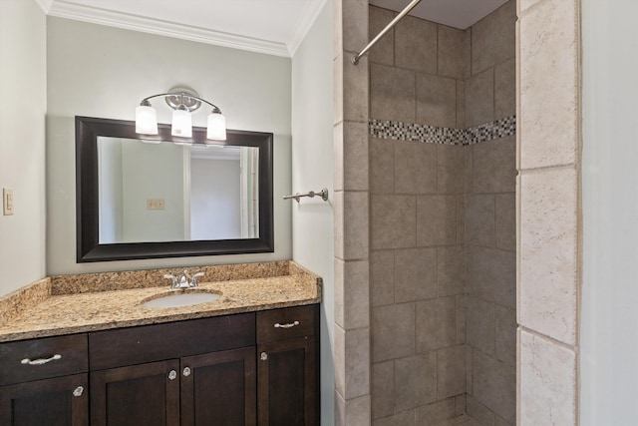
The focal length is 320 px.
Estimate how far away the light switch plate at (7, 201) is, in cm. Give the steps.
Opposite edges: (7, 188), (8, 215)
Actual size ≈ 12.6 cm
Size in pixels = √((8 - 7)² + (215 - 188)²) = 27 px
Depth = focal length · actual size / size in pixels = 320 · 12.6 / 27 = 149.3 cm
